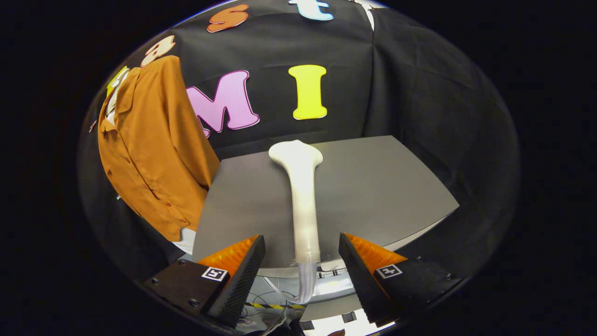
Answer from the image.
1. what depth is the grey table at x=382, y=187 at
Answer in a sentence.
Relative to the camera, the grey table at x=382, y=187 sits at a depth of 26.9 cm.
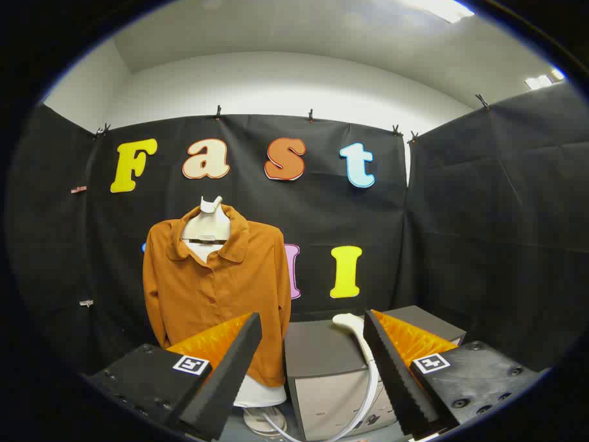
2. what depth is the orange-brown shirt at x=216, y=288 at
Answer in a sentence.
Relative to the camera, the orange-brown shirt at x=216, y=288 sits at a depth of 50.3 cm.
